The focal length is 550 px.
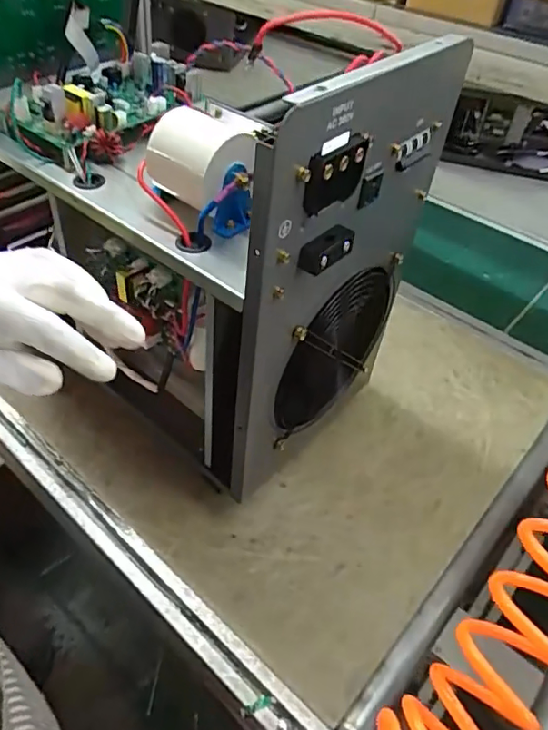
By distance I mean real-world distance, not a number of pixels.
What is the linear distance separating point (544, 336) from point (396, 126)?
1.967 feet

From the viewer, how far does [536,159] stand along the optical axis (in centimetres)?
143.0

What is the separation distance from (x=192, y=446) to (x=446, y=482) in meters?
0.323

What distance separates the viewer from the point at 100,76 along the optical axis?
64.3 centimetres

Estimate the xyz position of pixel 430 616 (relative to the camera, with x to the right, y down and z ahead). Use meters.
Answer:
(0.168, 0.272, 0.609)

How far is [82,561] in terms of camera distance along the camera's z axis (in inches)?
52.11

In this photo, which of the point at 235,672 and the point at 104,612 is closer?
the point at 235,672

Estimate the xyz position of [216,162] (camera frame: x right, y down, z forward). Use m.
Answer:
(-0.048, -0.168, 0.453)

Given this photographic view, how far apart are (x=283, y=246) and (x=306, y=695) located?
0.418 metres

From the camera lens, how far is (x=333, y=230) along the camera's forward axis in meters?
0.428

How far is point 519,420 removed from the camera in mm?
793

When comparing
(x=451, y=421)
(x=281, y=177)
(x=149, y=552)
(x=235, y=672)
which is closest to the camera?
(x=281, y=177)

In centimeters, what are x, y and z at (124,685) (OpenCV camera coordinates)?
(-32.6, 70.0, 119.3)

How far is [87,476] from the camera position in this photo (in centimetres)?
67.3

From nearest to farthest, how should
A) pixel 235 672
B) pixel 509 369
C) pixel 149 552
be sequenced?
pixel 235 672 < pixel 149 552 < pixel 509 369

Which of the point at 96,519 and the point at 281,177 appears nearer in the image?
the point at 281,177

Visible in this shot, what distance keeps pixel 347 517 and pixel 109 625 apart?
869 millimetres

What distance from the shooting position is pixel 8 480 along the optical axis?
134.5 cm

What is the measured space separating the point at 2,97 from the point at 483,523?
76.1 cm

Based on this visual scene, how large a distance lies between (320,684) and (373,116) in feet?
1.677

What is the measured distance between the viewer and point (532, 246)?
45.67 inches

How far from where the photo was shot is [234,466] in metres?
0.568

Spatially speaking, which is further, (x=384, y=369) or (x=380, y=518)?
(x=384, y=369)
